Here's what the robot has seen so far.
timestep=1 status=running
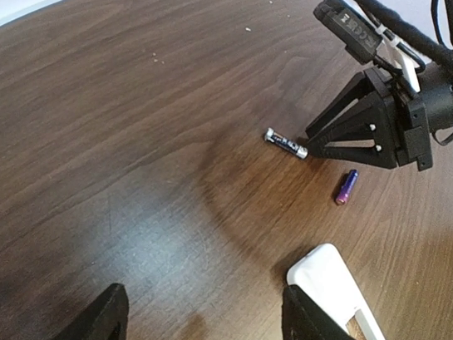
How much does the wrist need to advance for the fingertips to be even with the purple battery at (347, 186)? Only counting the approach direction, the purple battery at (347, 186) is forward of the fingertip plane by 14.4 centimeters.
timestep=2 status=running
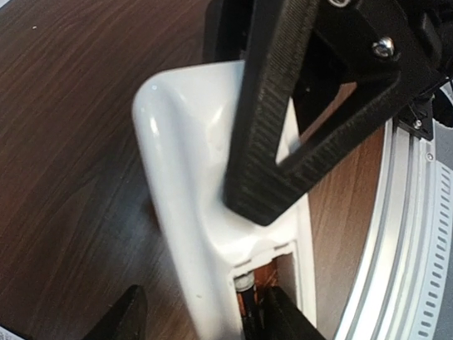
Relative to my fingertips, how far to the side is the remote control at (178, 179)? To be in line with the remote control at (178, 179), the fingertips should slide 0.7 centimeters to the left.
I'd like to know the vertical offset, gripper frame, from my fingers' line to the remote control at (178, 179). Measured in the wrist cam image, the remote control at (178, 179)'s vertical distance from the end effector's aim line is 5.2 centimeters up.
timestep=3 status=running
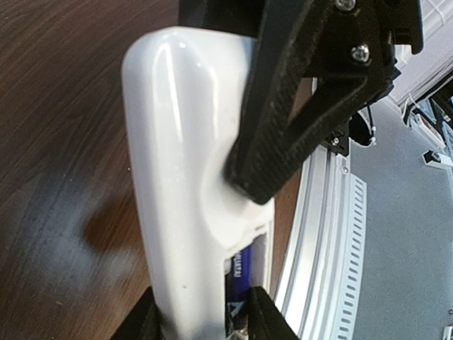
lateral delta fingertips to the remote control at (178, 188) The left/right displacement of the remote control at (178, 188) relative to the tool tip is 0.6 centimeters to the left.
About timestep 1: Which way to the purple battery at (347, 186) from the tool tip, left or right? Relative to the end effector, the purple battery at (347, 186) falls on the right.
